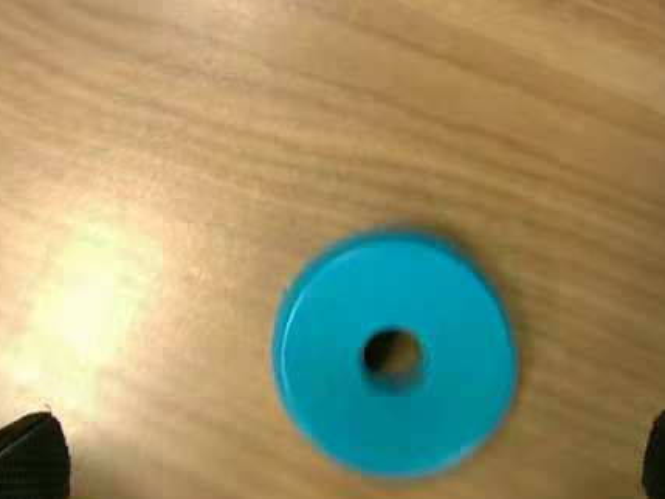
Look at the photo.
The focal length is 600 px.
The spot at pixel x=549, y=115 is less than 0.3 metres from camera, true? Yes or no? yes
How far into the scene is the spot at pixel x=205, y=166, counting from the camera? About 0.169 metres from the camera.
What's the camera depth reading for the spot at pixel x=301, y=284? It's about 0.151 metres away.
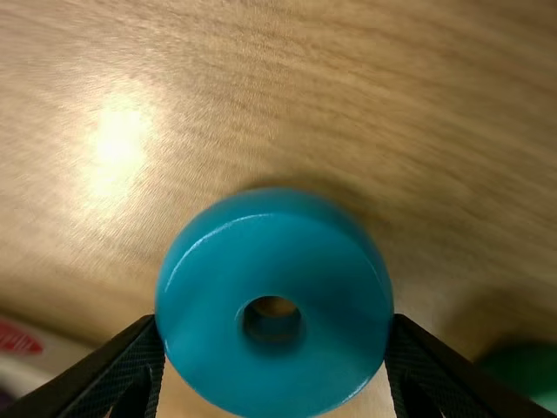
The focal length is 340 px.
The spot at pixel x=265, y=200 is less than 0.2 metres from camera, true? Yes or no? yes
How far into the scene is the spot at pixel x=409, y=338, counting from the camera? About 0.078 metres from the camera.
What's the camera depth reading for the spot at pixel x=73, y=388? It's about 0.057 metres away.
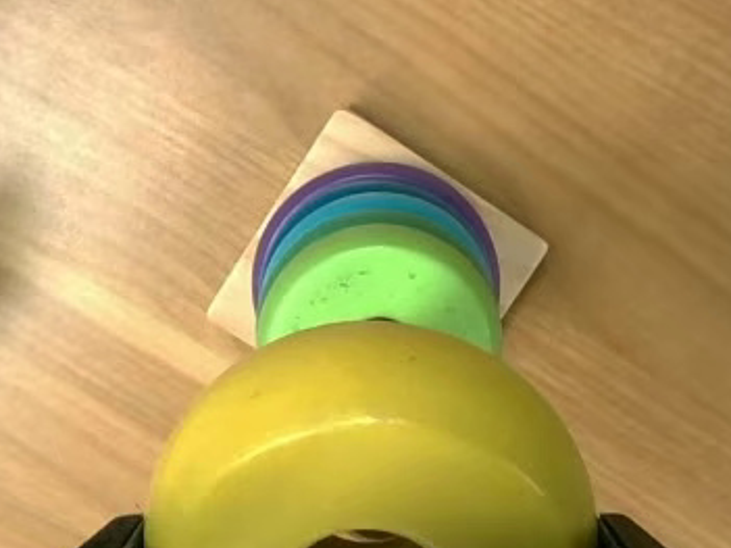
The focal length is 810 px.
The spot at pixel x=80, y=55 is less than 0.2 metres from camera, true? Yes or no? no
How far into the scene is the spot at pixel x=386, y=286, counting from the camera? About 0.166 metres from the camera.
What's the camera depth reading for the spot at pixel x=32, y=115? It's about 0.279 metres away.
